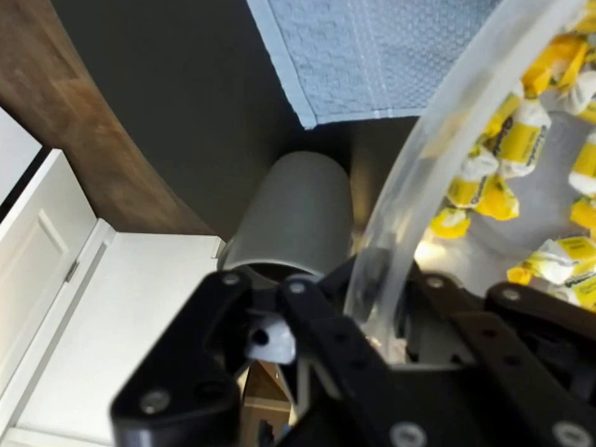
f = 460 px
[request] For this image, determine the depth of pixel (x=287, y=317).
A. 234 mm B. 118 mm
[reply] B
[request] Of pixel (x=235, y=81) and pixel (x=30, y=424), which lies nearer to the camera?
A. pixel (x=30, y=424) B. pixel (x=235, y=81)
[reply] B
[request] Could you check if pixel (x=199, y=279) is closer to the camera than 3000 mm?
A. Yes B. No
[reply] A
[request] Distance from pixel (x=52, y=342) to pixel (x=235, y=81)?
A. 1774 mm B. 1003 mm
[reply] A
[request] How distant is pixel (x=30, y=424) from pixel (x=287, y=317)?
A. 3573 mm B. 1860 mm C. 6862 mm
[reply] B
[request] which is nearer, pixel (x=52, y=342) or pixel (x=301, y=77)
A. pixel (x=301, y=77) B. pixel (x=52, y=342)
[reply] A
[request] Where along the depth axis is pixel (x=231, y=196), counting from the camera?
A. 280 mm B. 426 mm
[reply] B
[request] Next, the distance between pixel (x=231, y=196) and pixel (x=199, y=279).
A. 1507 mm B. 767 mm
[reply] A
